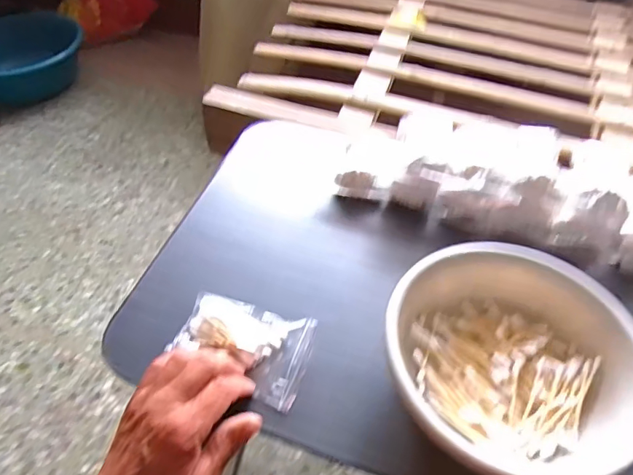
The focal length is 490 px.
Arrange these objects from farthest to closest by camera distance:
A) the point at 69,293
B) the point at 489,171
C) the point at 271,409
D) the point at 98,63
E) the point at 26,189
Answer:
1. the point at 98,63
2. the point at 26,189
3. the point at 69,293
4. the point at 489,171
5. the point at 271,409

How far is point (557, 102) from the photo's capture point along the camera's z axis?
2.592 ft

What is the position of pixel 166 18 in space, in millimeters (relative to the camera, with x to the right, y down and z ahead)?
(-520, -757, 1666)

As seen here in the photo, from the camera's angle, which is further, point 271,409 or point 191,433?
point 271,409

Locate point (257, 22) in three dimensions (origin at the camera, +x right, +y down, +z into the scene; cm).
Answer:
(-14.4, -52.3, 118.1)

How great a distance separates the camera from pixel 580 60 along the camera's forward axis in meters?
0.886

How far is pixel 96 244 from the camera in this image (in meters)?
1.130

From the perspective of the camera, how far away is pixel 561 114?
2.551 feet

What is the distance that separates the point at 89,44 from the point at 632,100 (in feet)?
5.281

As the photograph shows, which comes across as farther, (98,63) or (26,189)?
(98,63)

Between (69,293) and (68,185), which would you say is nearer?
(69,293)

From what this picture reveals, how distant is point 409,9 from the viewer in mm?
954

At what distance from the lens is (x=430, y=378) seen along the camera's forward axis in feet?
1.345

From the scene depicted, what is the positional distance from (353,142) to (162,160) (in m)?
0.882

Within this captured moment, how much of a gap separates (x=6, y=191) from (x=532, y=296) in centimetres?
128.3

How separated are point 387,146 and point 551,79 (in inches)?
18.00

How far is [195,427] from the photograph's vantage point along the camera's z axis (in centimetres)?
33.3

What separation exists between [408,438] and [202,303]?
213mm

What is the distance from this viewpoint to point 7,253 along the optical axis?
111.0 centimetres

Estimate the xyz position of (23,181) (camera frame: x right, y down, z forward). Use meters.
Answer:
(-0.775, -0.147, 1.254)

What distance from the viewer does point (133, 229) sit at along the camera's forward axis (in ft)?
3.853

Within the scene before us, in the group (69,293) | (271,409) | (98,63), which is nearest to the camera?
(271,409)

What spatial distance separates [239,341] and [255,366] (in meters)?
0.026
